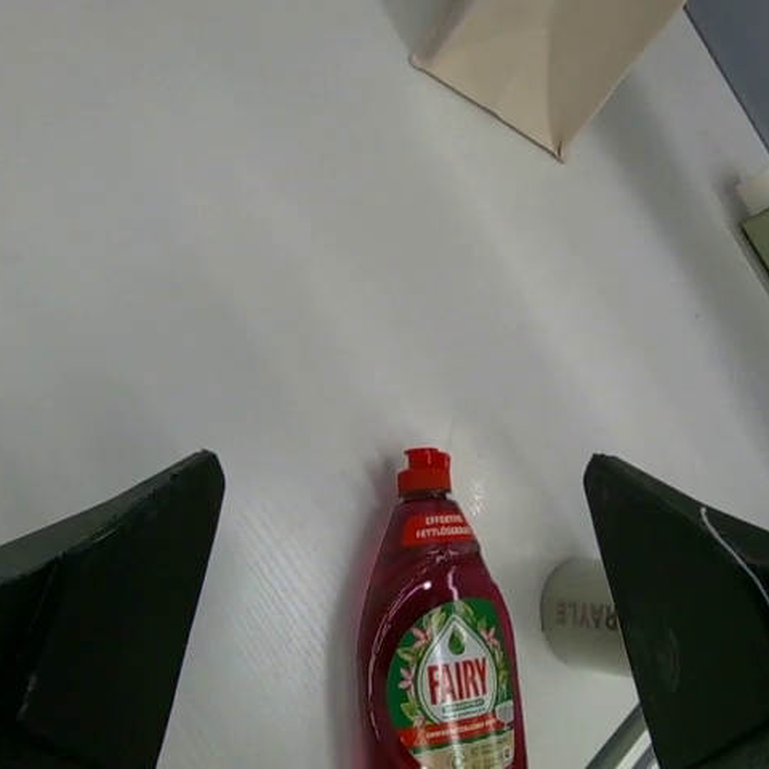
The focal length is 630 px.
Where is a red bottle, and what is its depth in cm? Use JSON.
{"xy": [436, 657], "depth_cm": 31.3}
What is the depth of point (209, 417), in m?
0.341
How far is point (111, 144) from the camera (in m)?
0.356
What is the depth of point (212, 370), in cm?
34.8
